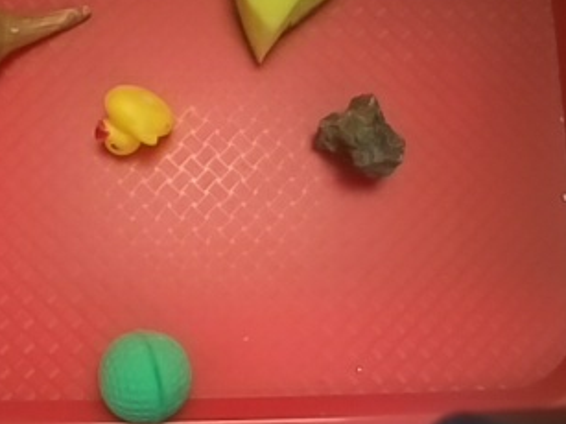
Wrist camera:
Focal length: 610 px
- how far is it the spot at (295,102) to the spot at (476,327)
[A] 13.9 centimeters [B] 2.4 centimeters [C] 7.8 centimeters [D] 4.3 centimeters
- [A]
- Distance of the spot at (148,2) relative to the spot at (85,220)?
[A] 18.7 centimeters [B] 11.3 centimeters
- [B]
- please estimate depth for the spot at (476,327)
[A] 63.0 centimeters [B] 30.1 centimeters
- [B]
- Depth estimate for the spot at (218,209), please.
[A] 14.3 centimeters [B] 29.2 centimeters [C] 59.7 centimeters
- [B]
